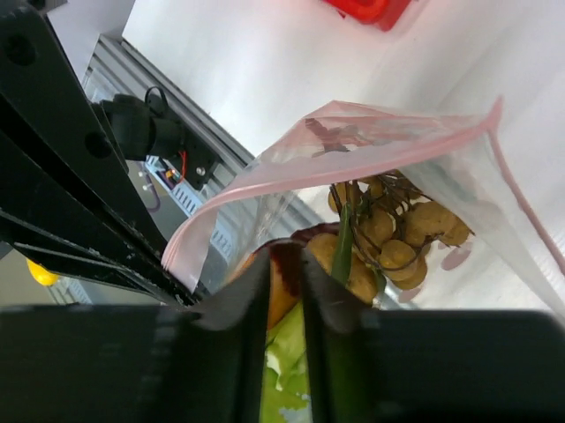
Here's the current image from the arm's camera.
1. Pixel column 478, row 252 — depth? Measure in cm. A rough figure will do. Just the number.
38
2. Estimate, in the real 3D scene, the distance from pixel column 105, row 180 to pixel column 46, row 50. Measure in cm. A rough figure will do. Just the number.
4
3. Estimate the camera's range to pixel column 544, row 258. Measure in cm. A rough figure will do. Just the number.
34
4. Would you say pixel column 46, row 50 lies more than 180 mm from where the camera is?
no
